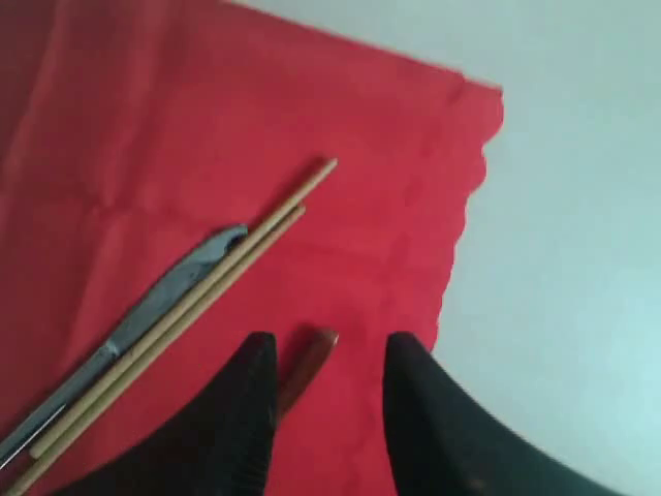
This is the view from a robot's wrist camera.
Find the depth of the spoon at (308, 364). No need to be exact. Tell me briefly. Close to 292 millimetres.
Camera-to-surface at (387, 147) range? No need to be exact. Tell me briefly. It's about 309 millimetres away.
What distance is the surface at (167, 440) from the camera at? No need to be exact. Tell me briefly. Roughly 73 millimetres from the viewpoint.
Can you tell how far the surface at (564, 178) is from the camera? No need to be exact. Tell me briefly. That's 329 millimetres.
